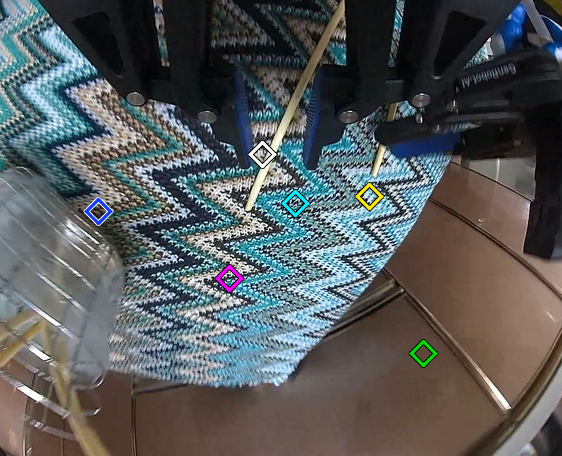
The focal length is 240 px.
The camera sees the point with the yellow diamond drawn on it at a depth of 19.9 cm.
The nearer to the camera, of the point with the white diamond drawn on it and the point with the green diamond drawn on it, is the point with the white diamond drawn on it.
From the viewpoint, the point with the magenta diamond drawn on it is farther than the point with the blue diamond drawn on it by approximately 6.0 cm.
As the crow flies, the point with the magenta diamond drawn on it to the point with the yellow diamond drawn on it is 13.8 cm.
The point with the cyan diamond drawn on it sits 17.9 cm from the camera.
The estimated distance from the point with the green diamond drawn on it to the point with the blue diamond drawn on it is 41.7 cm.
